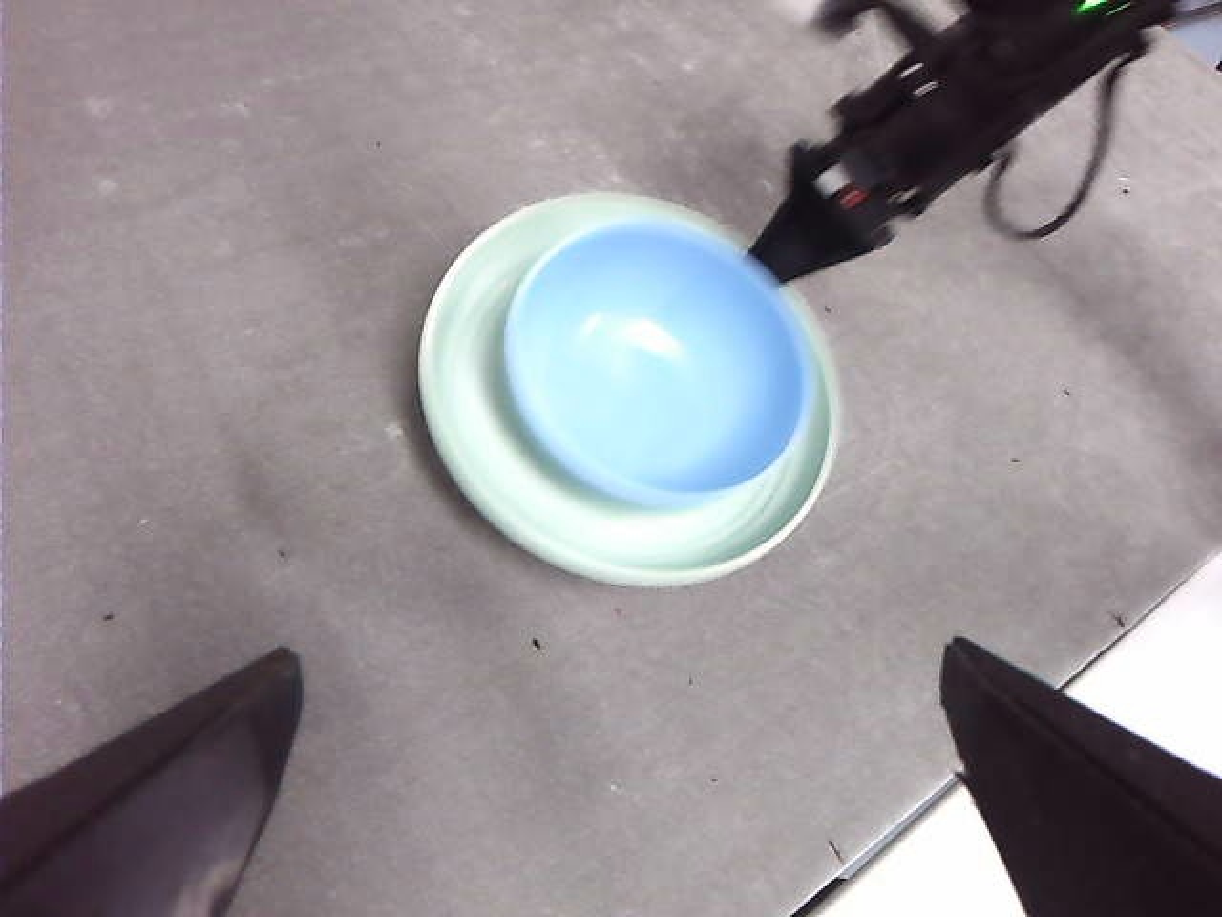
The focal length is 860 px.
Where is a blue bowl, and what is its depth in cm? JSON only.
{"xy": [657, 358], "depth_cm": 47.2}
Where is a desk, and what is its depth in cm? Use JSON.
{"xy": [231, 285], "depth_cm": 47.5}
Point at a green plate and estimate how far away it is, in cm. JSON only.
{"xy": [476, 411], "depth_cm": 42.3}
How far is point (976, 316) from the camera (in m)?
0.589
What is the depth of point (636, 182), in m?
0.593
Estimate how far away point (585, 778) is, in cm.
37.2
